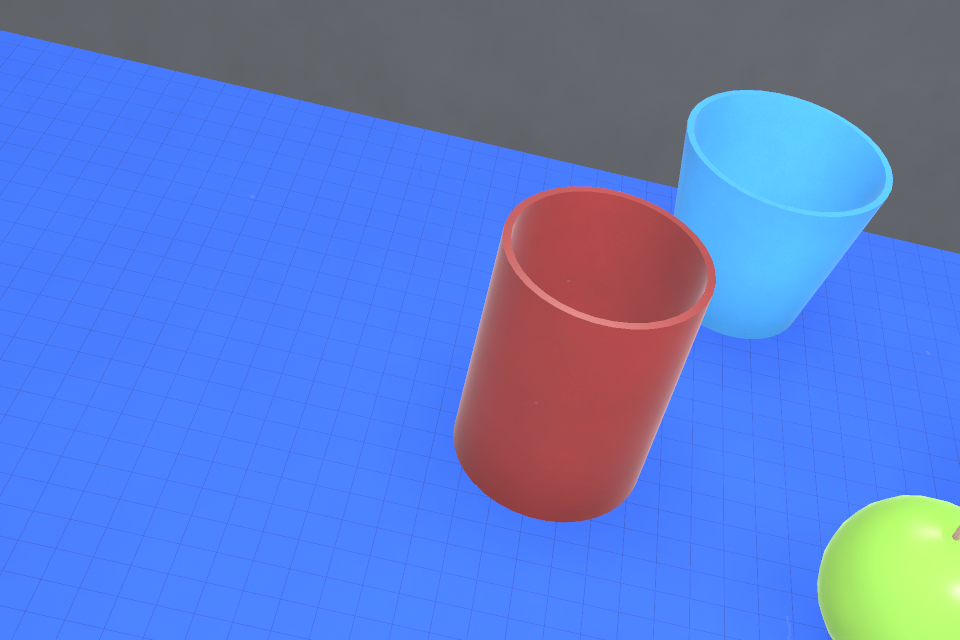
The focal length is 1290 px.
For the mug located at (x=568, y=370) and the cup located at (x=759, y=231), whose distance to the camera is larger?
That's the cup.

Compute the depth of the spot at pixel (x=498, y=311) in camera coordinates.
It's about 44.4 cm away.

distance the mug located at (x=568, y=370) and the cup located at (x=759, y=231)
Roughly 13.9 cm in a straight line.

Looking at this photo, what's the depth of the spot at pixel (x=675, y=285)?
The depth is 47.3 cm.

